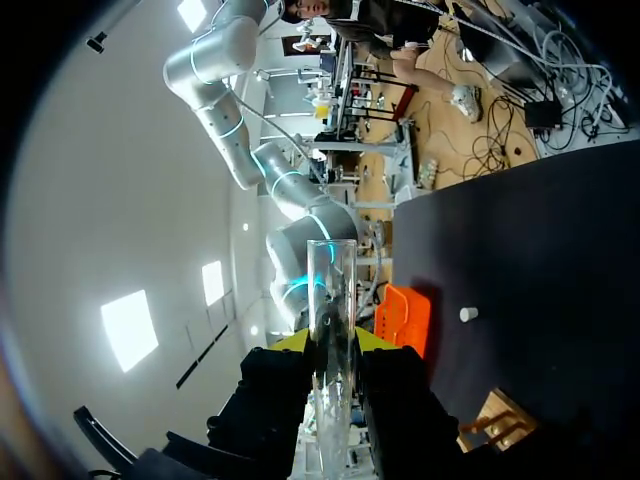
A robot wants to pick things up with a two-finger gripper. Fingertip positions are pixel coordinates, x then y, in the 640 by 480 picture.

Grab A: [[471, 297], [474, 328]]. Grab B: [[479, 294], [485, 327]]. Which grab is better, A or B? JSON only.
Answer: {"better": "A", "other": "misses"}

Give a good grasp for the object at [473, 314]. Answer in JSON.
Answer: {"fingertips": [[471, 300], [474, 325]]}

